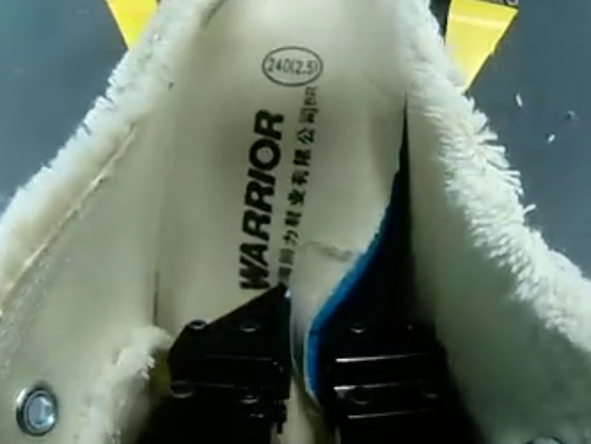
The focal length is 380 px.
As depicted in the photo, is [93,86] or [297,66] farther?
[93,86]

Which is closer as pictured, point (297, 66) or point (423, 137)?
point (423, 137)

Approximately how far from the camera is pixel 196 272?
109 millimetres

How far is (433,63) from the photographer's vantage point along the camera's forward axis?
65 mm

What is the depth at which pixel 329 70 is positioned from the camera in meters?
0.10

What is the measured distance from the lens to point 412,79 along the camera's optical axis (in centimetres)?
6.9

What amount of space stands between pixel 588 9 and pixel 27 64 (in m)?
0.26

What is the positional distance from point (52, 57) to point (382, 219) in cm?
15.8

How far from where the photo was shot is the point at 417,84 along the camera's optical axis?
6.7 centimetres

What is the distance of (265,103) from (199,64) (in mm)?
26

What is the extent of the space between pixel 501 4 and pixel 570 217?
8.1 centimetres

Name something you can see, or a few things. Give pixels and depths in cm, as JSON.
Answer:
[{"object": "cream printed insole", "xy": [254, 164], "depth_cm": 10.7}]

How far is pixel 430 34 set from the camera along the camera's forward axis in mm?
66

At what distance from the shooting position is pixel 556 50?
4.16 inches

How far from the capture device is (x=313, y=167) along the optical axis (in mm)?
105

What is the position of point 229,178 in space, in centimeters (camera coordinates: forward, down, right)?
(10.8, -1.2, -1.9)

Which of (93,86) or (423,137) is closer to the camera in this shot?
(423,137)

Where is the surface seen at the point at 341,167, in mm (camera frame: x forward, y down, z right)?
(103, -15, 13)
